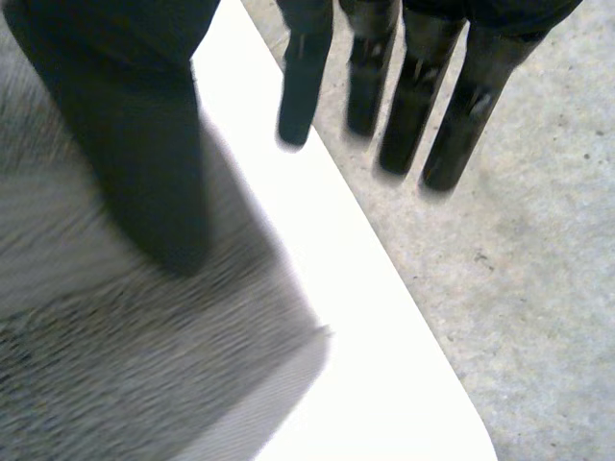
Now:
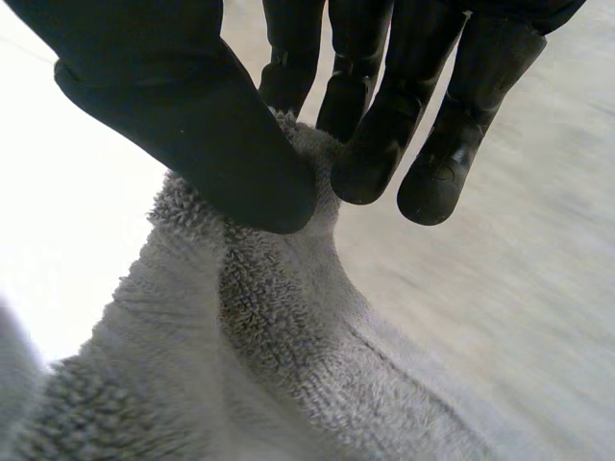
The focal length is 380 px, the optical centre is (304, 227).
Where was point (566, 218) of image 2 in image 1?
out of view
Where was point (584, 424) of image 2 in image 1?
[552, 216]
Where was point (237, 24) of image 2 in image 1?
out of view
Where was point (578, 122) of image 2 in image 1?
out of view
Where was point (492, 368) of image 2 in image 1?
[478, 154]
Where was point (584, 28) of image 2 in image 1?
out of view
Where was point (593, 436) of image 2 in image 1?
[555, 228]
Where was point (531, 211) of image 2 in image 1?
out of view
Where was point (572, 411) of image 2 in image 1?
[544, 204]
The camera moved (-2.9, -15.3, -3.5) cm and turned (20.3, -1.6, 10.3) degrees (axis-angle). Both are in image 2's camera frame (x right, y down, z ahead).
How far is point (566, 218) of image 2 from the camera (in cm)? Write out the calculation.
Match in image 1: out of view, so can't triangulate
Depth by eye ≈ 49.8 cm
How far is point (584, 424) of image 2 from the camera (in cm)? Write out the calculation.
Match in image 1: (552, 216)
Lens distortion: small
Without the rotation = (552, 216) rotated by (-20.3, 1.6, -10.3) degrees = (582, 306)
Disparity in y = 306 − 424 = -118 px
Pixels from centre = 306 − 227 = 79 px
Depth = (focal length × move down − pixels from centre × move ahead) ÷ disparity = (380 × (-15.3) − 79 × (-3.5)) ÷ (-118) = (-5814 − (-276.5)) ÷ (-118) = -5537.5 ÷ (-118) = 46.9 cm
